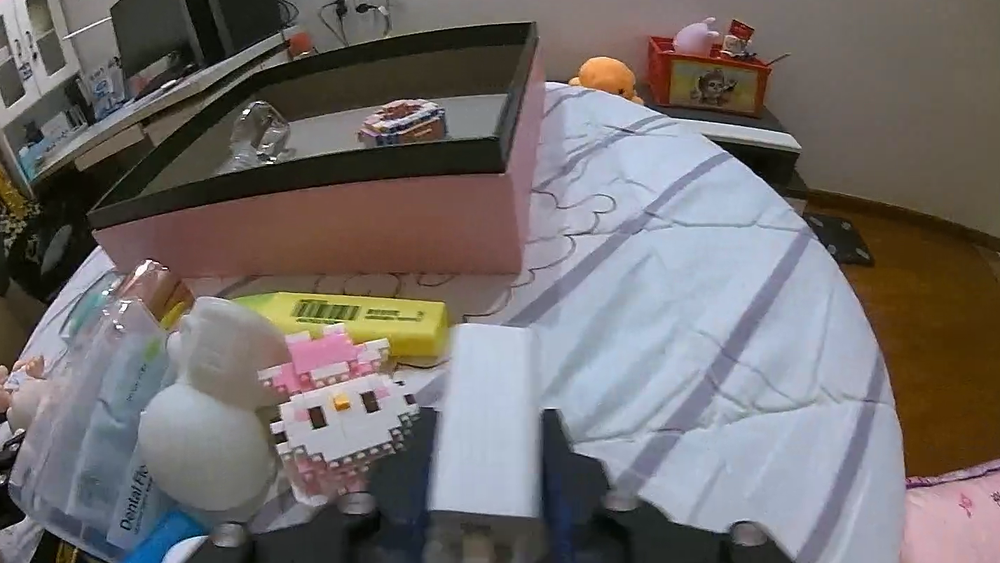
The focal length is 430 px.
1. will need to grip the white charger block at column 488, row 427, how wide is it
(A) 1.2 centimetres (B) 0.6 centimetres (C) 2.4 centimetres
(C)
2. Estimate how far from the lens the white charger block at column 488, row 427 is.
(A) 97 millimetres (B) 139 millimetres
(A)
